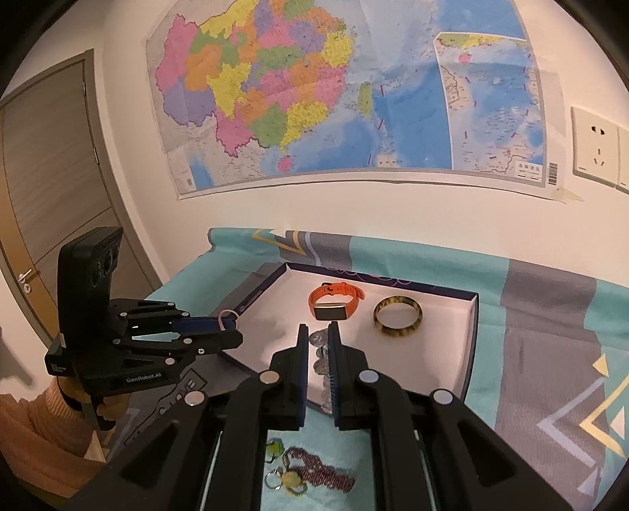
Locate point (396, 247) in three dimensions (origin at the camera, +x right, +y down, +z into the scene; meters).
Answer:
(0.123, -0.036, 0.349)

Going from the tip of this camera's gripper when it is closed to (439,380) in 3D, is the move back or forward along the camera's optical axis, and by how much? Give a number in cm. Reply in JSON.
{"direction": "forward", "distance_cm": 7.3}

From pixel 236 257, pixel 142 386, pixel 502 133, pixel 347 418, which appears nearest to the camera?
pixel 347 418

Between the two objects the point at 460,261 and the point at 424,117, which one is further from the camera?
the point at 460,261

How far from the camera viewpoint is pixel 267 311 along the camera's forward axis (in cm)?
34.6

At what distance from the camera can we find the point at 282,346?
0.288 m

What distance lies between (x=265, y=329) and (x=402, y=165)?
29.1cm

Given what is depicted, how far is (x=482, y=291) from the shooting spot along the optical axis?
286mm

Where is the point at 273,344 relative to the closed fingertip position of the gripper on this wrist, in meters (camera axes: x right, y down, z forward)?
(-0.055, 0.056, 0.165)

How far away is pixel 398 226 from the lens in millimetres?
345

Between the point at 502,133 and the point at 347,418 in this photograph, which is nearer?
the point at 347,418

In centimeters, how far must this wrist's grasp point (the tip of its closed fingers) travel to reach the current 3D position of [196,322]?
12.5

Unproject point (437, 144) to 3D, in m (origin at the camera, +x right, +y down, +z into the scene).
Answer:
(0.153, -0.159, 0.245)

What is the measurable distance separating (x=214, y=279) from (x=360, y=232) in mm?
303

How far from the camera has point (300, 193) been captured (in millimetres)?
414

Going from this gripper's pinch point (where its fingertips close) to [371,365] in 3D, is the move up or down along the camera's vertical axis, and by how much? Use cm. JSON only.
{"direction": "down", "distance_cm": 6.4}

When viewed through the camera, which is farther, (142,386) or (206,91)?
(206,91)

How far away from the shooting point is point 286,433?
0.194 metres

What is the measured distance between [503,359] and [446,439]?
0.231 m

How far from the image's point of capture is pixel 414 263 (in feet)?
1.100

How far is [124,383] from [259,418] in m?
0.121

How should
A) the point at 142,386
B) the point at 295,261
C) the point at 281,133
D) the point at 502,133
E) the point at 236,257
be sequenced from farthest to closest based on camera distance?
the point at 236,257
the point at 295,261
the point at 281,133
the point at 502,133
the point at 142,386

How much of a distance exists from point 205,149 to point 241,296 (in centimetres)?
37.4

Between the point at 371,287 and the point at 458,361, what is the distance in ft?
0.507

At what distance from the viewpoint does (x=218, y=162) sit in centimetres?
48.5

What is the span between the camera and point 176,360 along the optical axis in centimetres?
13.4

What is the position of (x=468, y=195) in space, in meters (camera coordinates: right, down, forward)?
(0.199, -0.099, 0.257)
